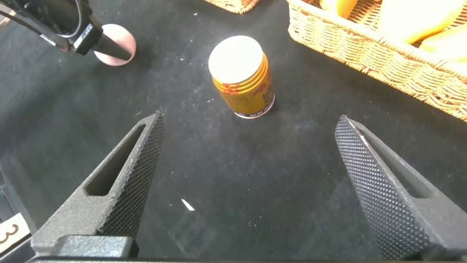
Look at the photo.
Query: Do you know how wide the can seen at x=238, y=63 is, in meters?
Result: 0.061 m
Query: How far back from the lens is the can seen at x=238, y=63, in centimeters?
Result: 25.0 cm
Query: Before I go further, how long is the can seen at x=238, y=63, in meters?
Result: 0.105 m
